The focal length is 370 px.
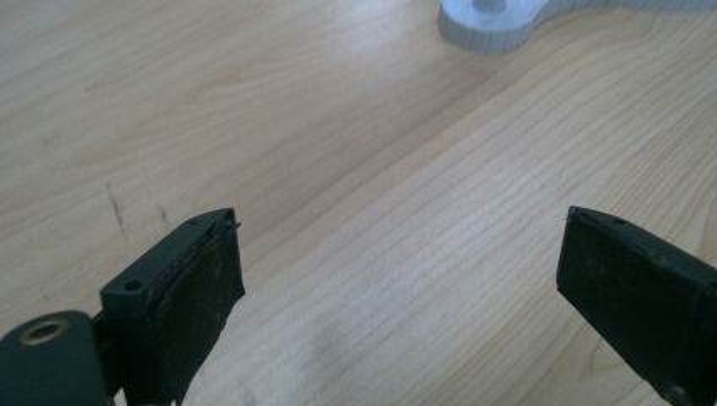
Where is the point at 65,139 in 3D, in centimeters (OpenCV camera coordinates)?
(-17.7, -3.8, 21.9)

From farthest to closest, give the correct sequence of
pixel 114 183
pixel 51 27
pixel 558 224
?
pixel 51 27, pixel 114 183, pixel 558 224

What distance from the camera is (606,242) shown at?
7.8cm

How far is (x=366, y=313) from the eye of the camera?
15.8 centimetres

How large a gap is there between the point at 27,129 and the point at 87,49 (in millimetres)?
70

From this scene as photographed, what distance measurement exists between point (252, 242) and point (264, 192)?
0.03 metres

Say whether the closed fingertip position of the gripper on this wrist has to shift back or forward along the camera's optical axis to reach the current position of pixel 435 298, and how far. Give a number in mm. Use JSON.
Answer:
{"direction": "forward", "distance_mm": 44}

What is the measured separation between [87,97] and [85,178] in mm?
65

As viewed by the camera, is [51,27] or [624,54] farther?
[51,27]

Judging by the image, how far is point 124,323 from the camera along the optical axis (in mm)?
59

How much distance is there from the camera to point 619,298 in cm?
7.6

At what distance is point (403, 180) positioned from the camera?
185 millimetres

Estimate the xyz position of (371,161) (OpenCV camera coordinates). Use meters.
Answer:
(0.006, -0.022, 0.192)

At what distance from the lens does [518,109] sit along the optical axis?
198 mm

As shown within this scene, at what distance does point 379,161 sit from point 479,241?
64mm

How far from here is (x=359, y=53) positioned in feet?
0.75

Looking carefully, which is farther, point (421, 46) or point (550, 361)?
point (421, 46)

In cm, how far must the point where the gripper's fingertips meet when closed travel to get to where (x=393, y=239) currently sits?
5.9

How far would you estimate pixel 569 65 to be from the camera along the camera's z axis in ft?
0.68

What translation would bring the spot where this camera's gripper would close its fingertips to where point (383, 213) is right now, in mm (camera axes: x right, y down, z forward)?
(2, -2, 64)

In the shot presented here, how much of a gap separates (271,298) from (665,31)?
0.870 feet

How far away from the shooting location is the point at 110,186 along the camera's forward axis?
200mm

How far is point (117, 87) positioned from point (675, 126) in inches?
12.69

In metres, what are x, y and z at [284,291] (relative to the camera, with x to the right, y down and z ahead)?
(-0.033, 0.040, 0.165)

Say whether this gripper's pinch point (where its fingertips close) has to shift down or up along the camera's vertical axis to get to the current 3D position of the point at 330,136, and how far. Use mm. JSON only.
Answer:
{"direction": "up", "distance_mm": 44}

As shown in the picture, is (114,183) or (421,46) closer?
(114,183)

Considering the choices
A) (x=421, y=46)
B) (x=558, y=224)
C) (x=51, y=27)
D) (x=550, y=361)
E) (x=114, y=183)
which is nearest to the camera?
(x=550, y=361)
